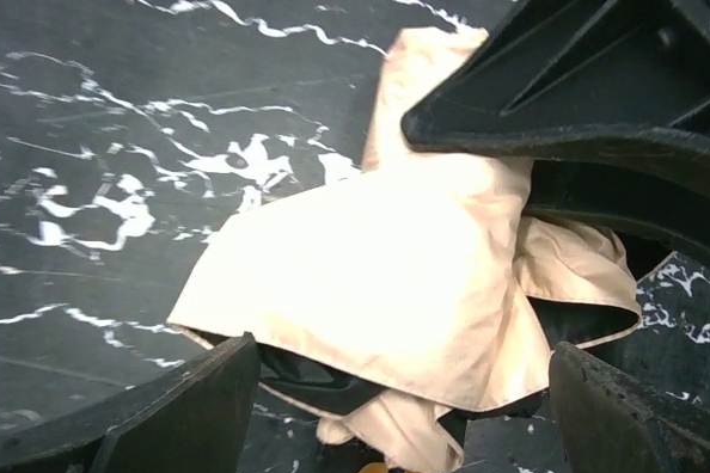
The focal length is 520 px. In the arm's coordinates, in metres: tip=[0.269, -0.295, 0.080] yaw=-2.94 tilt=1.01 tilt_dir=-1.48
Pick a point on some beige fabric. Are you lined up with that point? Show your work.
Beige fabric: at (390, 277)
Spot straight below the gripper: (399, 352)
Error right in the picture: about -0.004 m
Error up in the picture: about 0.021 m
Picture right, in the arm's axes = (cos(yaw), sin(yaw)) = (cos(-2.94), sin(-2.94)) = (-0.980, -0.200)
Picture up, in the arm's axes = (-sin(yaw), cos(yaw)) = (0.200, -0.980)
Move = error right * picture right + error up * picture up = -0.004 * (-0.980, -0.200) + 0.021 * (0.200, -0.980) = (0.008, -0.020) m
New position = tip + move = (0.269, -0.295) + (0.008, -0.020) = (0.277, -0.315) m
Length of the move = sqrt(0.008^2 + (-0.020)^2) = 0.022 m
Lined up (within 0.02 m)? 0.022 >= 0.02, so no
